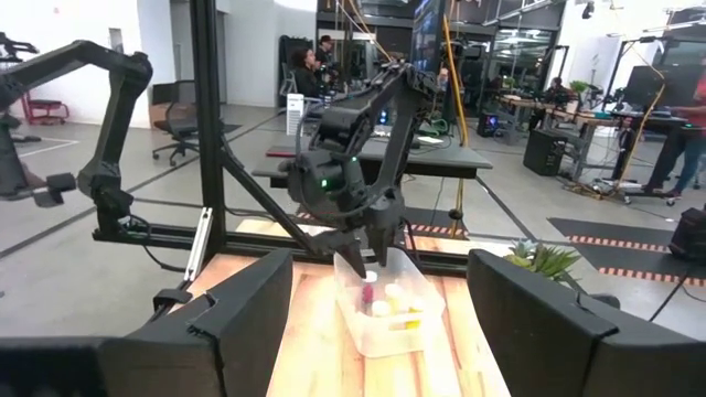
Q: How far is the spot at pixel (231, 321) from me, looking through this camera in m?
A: Approximately 0.06 meters.
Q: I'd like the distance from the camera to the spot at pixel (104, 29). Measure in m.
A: It's roughly 4.76 meters from the lens.
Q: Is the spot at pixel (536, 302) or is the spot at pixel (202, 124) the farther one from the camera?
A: I think the spot at pixel (202, 124).
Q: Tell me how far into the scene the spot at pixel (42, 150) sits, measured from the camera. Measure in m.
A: Approximately 3.98 meters.
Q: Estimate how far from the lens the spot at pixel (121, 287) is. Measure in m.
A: Roughly 2.02 meters.
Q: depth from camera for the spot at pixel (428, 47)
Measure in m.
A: The spot at pixel (428, 47) sits about 1.21 meters away.
